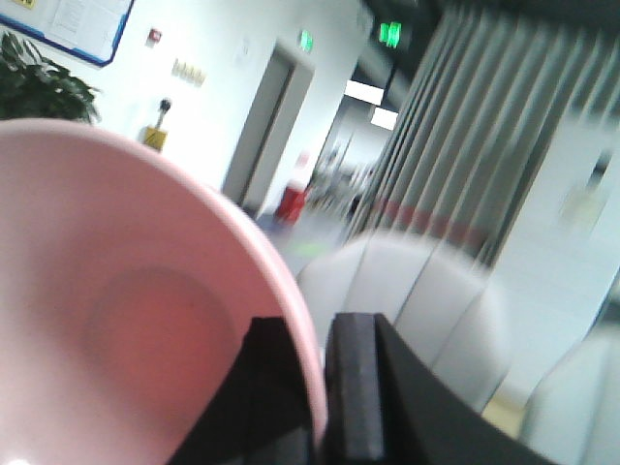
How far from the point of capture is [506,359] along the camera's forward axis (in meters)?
0.954

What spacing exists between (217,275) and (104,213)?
37mm

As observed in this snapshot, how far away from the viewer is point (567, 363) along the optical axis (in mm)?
929

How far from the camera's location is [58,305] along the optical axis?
0.507ft

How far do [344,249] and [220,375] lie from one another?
3.334 ft

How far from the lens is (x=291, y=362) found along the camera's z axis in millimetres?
101

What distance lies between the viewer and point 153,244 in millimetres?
145

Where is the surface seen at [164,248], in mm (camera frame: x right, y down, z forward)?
(-44, 8, 146)

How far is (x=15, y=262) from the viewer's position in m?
0.143

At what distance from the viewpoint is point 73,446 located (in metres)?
0.150

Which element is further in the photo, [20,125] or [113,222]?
[113,222]

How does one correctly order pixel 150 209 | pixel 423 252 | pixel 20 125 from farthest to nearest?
1. pixel 423 252
2. pixel 150 209
3. pixel 20 125

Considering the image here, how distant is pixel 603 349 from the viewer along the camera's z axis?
946 mm

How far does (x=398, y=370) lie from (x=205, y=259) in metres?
0.072

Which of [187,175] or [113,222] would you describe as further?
[113,222]

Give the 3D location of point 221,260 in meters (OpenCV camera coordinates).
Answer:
(-0.025, 0.011, 0.141)

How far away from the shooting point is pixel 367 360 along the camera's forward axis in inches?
4.04

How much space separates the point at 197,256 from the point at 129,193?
0.091 ft

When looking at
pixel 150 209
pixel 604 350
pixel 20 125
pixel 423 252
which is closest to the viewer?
pixel 20 125

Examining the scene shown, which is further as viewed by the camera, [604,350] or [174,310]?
[604,350]

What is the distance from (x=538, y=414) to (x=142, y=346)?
0.915 meters

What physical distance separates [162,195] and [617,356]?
1074mm

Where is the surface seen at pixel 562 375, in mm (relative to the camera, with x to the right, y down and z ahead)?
(483, 291, 911)
